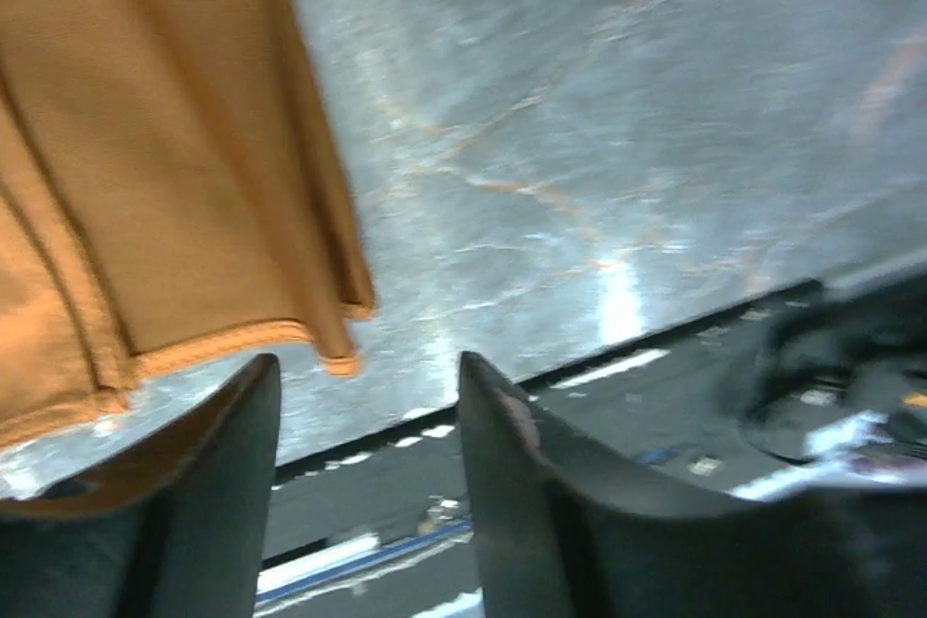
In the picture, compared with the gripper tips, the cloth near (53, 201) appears higher.
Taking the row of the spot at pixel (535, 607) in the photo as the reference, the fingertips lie above it.
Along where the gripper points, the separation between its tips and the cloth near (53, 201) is 4 cm.
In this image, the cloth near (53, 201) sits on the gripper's left.
